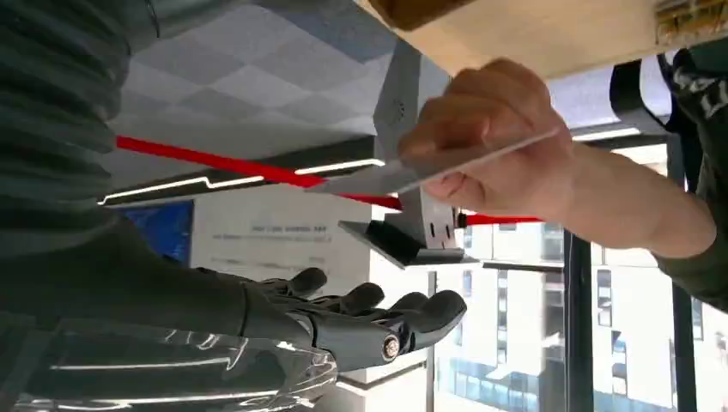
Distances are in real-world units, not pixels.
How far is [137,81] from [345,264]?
6.514 ft

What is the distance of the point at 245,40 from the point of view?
70.59 inches

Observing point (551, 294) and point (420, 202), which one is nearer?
point (420, 202)

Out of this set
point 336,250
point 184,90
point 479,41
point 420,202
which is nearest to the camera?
point 479,41

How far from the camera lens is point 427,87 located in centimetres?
127.6

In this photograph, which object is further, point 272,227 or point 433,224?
point 272,227

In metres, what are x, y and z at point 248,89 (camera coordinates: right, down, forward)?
(-0.735, -0.751, 2.335)

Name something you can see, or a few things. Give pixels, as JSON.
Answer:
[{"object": "card", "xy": [445, 167]}]

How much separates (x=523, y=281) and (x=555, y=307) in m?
0.319

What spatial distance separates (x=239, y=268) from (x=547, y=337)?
10.040ft

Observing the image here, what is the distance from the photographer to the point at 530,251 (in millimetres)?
3197

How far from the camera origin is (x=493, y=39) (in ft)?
1.331

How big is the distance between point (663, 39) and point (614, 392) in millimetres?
3025

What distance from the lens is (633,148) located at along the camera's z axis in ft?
9.157

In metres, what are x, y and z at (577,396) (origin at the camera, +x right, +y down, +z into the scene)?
(1.541, 1.364, 2.671)

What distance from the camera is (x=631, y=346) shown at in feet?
8.448

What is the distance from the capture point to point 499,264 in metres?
3.319

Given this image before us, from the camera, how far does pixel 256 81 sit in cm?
224.1
